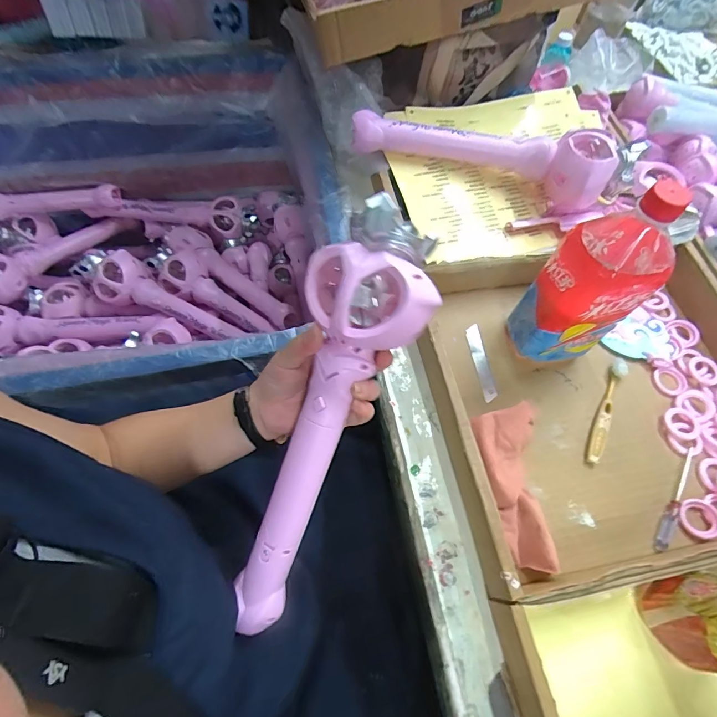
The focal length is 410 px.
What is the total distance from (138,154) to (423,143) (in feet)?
1.868

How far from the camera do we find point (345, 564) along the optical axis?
0.492 meters

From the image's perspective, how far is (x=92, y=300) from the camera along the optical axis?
77.7 centimetres

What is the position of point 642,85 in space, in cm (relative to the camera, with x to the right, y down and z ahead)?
(43.0, -41.4, 61.5)

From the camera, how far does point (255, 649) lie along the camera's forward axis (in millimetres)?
352

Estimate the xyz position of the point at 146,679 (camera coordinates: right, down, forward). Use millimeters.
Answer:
(-118, 179, 226)

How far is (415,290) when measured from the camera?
0.279 meters

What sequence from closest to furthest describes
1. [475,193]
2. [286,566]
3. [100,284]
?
[286,566] < [475,193] < [100,284]

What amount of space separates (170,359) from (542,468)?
417 millimetres

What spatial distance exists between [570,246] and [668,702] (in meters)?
0.398

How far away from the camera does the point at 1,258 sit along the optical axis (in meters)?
0.740

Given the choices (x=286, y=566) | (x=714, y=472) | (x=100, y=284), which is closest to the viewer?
(x=286, y=566)

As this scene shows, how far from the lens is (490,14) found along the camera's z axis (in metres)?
0.504

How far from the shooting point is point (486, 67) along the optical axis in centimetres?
60.5

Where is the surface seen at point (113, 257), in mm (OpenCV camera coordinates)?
(-441, -181, 730)

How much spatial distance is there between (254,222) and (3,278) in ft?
1.540

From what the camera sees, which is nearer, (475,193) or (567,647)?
(567,647)

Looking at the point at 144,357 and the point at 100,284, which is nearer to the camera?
the point at 144,357

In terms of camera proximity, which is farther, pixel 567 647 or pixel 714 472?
pixel 714 472

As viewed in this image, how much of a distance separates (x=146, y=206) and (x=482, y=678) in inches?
37.61

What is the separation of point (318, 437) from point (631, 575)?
0.948 ft

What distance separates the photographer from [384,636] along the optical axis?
1.504 ft

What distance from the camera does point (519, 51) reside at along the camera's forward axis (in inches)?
22.44
